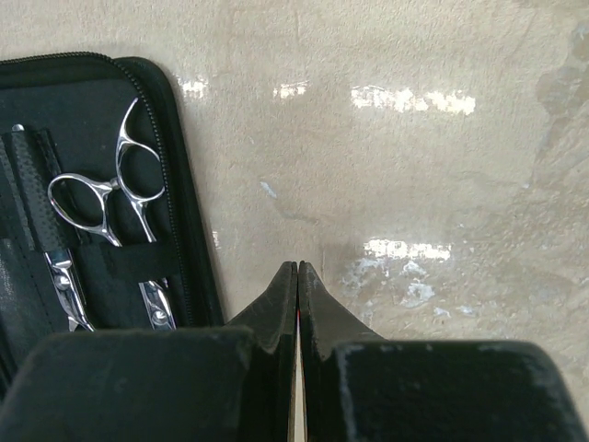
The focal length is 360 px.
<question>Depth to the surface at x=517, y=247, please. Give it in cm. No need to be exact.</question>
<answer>It's roughly 17 centimeters from the lens.</answer>
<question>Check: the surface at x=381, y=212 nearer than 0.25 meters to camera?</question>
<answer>yep</answer>
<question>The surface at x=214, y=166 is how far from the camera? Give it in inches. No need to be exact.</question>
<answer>Maybe 6 inches.</answer>
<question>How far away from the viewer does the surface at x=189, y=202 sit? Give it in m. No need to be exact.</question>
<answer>I'd estimate 0.16 meters.</answer>
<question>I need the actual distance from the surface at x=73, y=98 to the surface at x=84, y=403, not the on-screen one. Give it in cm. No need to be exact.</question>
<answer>Somewhere around 16 centimeters.</answer>
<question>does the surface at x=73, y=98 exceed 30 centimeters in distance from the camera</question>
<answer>nope</answer>
